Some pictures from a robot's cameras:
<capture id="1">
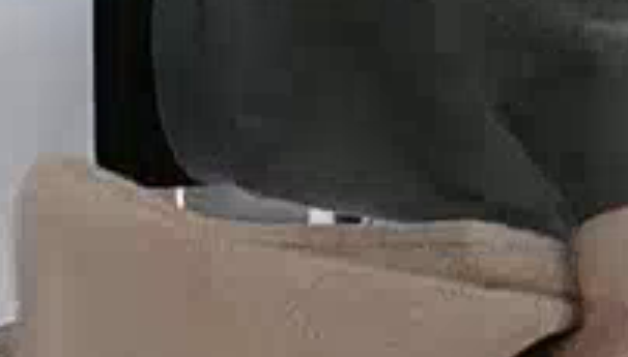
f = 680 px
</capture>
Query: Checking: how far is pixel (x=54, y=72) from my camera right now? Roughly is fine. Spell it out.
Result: fifty-four centimetres
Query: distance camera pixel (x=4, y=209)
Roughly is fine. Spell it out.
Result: forty-eight centimetres
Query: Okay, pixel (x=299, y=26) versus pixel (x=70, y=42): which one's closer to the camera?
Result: pixel (x=70, y=42)
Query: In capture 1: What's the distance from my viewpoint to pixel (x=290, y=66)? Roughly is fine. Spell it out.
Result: sixty-nine centimetres
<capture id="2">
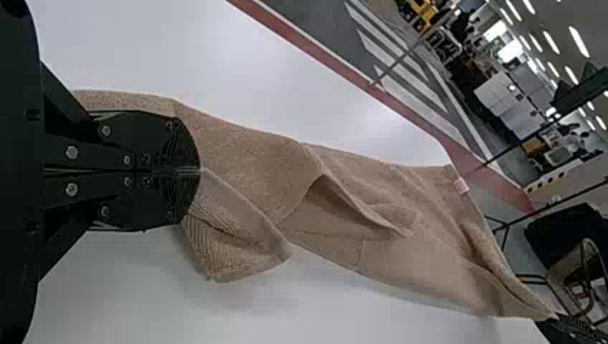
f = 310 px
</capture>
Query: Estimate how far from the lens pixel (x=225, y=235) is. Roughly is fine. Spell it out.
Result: twenty-five centimetres
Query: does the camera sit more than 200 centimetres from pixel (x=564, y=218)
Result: yes
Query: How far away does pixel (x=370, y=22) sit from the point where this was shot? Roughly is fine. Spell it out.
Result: five hundred seventy-four centimetres
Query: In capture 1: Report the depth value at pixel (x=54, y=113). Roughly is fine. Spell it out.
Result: fifty-four centimetres
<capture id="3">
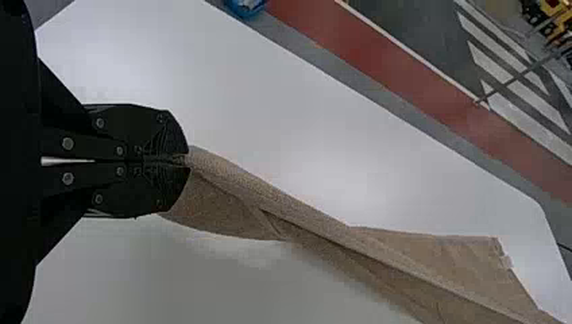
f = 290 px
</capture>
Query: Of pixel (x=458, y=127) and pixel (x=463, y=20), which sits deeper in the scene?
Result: pixel (x=463, y=20)
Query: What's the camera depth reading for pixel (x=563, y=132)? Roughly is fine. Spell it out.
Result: four hundred forty-six centimetres
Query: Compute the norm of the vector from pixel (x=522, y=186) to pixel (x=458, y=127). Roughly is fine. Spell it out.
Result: eighty-nine centimetres
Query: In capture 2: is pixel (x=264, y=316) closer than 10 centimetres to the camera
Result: no
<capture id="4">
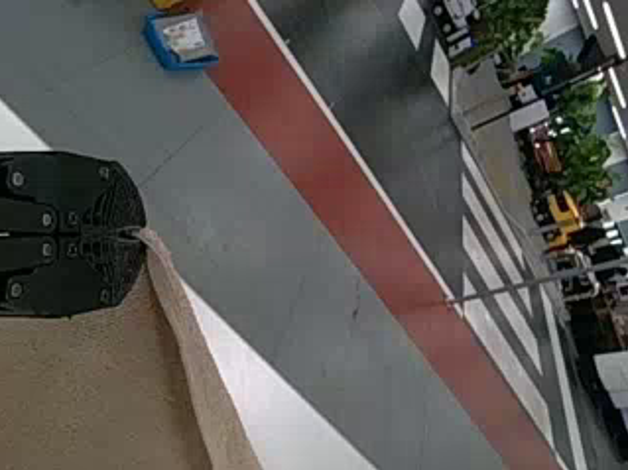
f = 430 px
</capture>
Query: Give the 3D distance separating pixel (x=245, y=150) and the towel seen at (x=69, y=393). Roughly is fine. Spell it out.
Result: one hundred seventy-six centimetres
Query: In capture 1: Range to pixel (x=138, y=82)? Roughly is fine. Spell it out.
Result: seventy-six centimetres
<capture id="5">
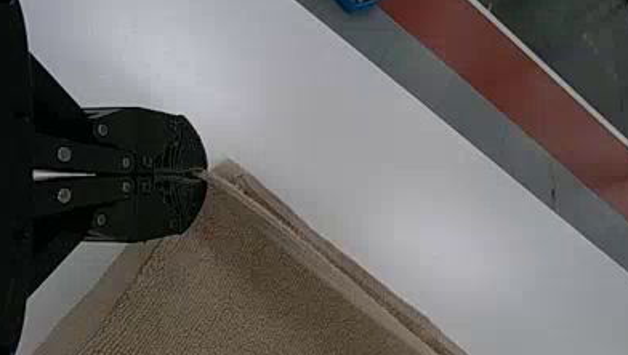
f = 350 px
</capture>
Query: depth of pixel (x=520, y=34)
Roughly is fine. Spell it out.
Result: two hundred sixty-one centimetres
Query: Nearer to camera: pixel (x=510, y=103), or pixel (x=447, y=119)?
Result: pixel (x=447, y=119)
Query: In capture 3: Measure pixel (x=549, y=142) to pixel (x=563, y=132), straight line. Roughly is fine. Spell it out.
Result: ninety centimetres
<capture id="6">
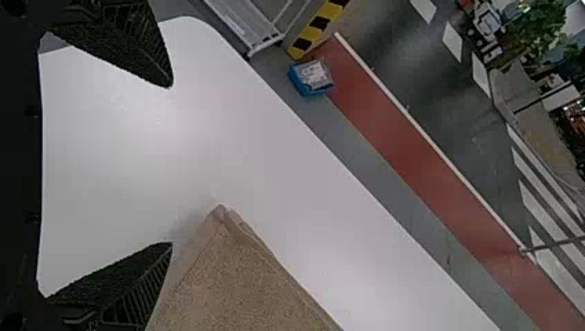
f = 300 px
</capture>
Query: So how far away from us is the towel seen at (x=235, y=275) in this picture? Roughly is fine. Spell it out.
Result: twenty-nine centimetres
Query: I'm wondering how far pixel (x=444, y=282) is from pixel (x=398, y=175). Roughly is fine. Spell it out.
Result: one hundred eighty centimetres
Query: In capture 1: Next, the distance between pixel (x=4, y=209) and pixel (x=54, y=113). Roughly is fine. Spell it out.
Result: ten centimetres
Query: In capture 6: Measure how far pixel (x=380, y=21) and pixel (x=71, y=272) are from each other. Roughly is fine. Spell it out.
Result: four hundred twenty-five centimetres
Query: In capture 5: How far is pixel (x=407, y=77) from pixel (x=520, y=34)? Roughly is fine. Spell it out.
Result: one hundred fifty-four centimetres
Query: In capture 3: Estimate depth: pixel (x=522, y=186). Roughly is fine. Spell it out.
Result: two hundred eighty-two centimetres
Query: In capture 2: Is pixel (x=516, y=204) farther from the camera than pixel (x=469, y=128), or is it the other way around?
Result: pixel (x=469, y=128)
